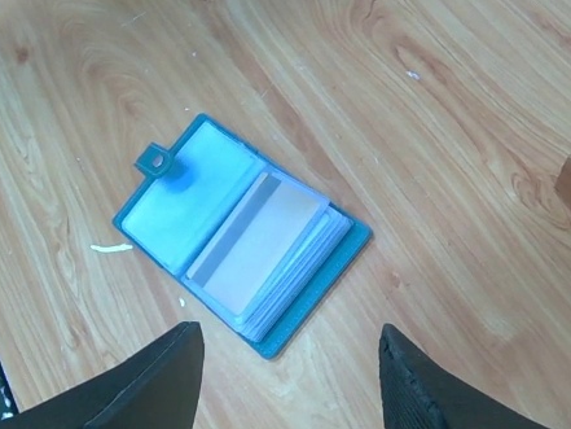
**The card holder near (253, 240): how wide (inches)? Round it. Answer in a sentence.**
The breadth of the card holder near (253, 240) is about 4 inches.

